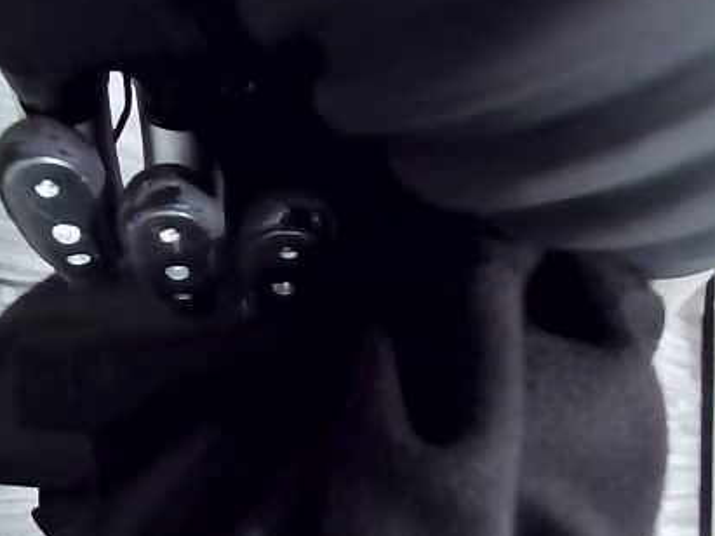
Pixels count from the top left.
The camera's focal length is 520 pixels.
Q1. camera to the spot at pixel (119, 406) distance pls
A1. The depth is 10.1 centimetres.

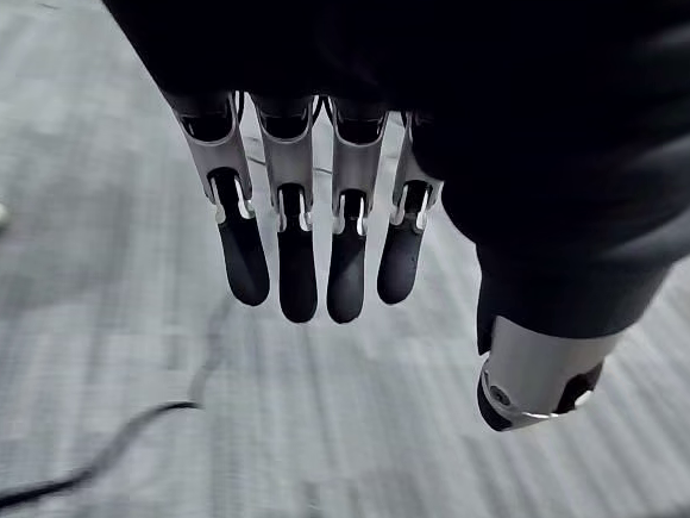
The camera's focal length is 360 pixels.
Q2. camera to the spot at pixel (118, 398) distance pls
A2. The depth is 53.7 centimetres.

